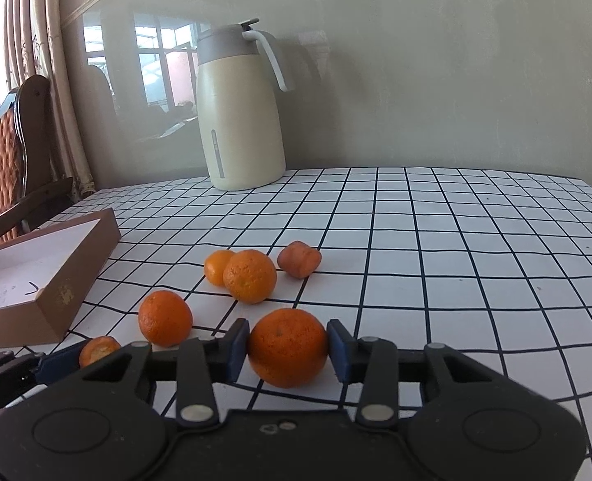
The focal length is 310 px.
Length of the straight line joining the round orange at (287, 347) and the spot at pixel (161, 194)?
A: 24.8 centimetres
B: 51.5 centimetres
B

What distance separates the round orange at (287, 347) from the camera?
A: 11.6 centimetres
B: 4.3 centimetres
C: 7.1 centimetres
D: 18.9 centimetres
A

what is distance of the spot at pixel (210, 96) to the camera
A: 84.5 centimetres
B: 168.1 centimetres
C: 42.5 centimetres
C

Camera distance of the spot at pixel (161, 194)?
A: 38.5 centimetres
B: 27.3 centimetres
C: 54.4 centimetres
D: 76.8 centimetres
C

